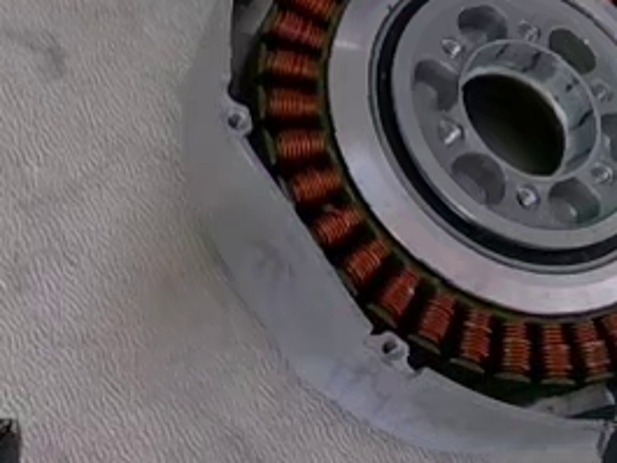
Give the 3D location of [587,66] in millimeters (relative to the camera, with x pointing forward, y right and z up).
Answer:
(150, 43, 25)

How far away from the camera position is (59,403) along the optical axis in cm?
11.6

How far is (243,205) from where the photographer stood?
12.1cm

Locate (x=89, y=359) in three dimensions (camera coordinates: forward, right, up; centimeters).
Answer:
(12.0, -2.9, -1.7)

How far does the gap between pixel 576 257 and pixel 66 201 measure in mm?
72

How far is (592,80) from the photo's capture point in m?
0.146

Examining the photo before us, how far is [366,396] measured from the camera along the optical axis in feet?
0.410

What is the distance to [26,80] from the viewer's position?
0.134 metres

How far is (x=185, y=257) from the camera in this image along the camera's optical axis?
0.132m

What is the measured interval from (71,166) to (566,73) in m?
0.076

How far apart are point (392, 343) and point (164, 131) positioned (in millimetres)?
49

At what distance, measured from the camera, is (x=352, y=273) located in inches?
4.68

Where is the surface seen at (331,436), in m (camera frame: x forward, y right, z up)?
(0.129, 0.003, -0.029)

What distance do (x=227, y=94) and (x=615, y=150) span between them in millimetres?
60

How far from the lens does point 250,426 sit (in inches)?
4.92

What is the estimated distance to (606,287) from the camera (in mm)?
131

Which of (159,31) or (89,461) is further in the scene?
(159,31)

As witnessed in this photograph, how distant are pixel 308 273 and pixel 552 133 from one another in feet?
0.176
